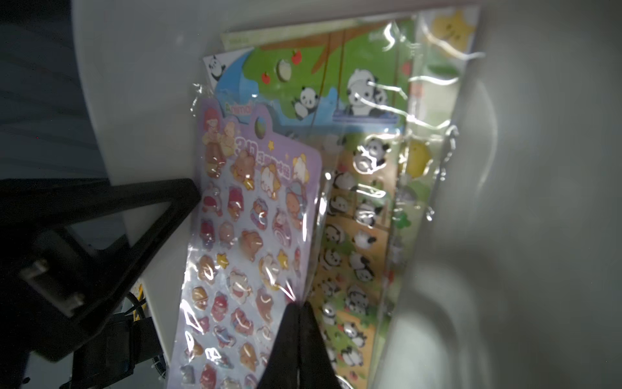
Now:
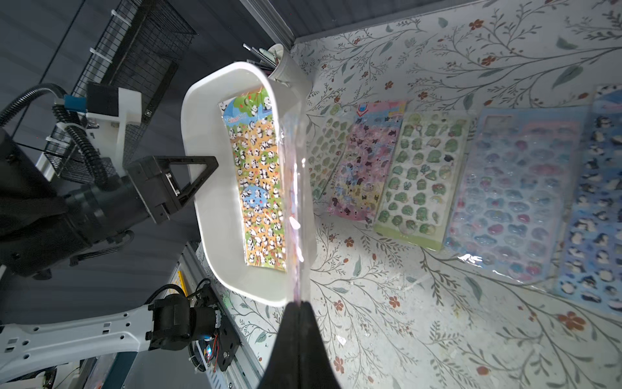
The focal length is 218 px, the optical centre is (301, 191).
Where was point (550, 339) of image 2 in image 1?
out of view
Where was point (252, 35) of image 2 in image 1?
out of view
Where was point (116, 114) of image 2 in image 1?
moved
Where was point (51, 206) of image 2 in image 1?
moved
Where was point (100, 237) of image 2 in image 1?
moved
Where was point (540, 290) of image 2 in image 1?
out of view
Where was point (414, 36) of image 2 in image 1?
out of view
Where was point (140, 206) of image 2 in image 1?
moved
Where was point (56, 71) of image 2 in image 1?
out of view
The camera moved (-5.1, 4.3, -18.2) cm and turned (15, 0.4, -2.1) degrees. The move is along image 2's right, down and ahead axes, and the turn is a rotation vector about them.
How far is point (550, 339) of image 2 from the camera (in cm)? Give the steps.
Same point in image 1: out of view, so can't triangulate
Estimated depth ≈ 21.3 cm
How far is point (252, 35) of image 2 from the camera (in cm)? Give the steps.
Same point in image 1: out of view, so can't triangulate
Estimated depth ≈ 68.1 cm
